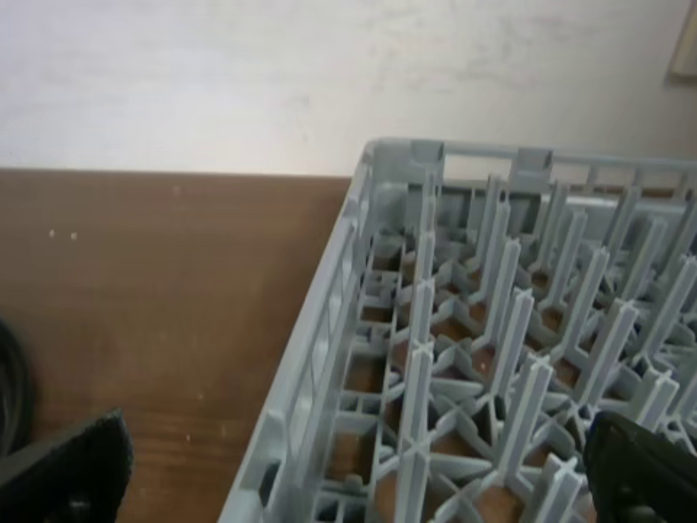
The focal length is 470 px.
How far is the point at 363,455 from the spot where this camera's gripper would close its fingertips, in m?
0.191

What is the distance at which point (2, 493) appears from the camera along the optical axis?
0.062 metres

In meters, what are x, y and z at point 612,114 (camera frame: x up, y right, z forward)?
(0.178, 0.319, 0.563)

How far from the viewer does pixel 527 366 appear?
214 mm

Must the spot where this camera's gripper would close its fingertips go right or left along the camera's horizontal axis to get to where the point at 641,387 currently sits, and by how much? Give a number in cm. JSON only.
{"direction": "right", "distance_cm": 13.3}

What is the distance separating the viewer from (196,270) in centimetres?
43.8

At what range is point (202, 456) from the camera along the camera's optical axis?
0.902ft

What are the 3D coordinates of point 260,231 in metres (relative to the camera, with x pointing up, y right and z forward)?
(0.031, -0.093, 0.500)

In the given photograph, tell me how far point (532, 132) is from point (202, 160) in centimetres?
42.0

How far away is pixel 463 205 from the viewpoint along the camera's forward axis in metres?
0.454

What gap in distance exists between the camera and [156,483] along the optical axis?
26.1 cm

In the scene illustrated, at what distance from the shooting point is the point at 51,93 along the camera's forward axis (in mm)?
576

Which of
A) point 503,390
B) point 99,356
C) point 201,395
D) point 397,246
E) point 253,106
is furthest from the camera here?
point 253,106

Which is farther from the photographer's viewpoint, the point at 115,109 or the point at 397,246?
the point at 115,109

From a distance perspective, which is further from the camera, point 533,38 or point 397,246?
point 533,38

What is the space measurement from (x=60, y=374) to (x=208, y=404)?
4.45 inches

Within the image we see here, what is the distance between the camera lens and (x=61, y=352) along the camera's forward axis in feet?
1.135

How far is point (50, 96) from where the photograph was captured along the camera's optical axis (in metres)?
0.578

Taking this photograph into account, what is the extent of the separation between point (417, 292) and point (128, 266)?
1.007 ft

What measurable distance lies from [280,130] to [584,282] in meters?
0.412

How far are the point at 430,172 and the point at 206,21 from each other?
1.033 ft

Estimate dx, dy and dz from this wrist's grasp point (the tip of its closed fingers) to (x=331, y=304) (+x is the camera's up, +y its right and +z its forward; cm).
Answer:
(1.0, -1.0, 17.2)

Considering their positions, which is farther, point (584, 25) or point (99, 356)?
point (584, 25)

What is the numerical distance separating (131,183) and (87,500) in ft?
1.927

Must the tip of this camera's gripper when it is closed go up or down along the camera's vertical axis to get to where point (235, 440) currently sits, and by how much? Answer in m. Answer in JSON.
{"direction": "down", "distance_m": 0.074}

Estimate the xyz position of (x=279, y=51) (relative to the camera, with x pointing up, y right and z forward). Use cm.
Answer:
(24.3, -8.0, 54.3)

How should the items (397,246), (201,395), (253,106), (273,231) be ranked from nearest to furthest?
(201,395) → (397,246) → (273,231) → (253,106)
